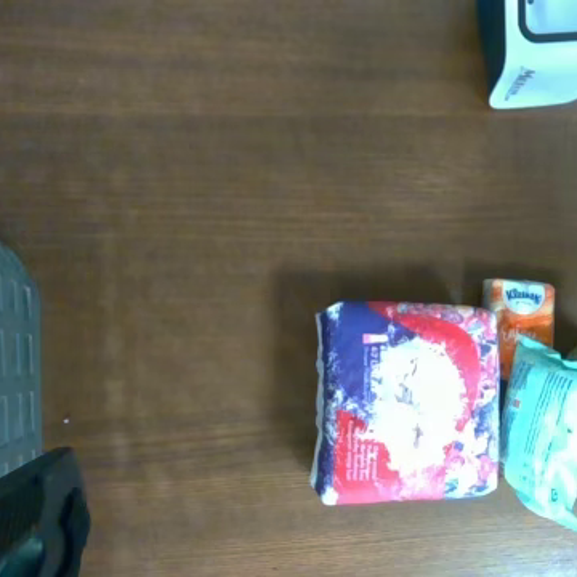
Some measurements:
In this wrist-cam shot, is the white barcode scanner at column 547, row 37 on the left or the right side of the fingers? right
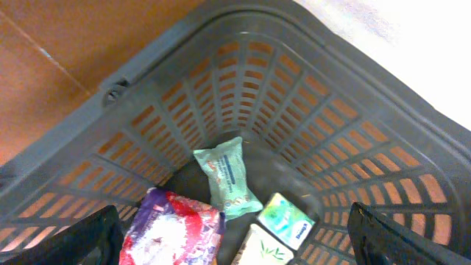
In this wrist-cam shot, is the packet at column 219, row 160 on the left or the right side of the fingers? left
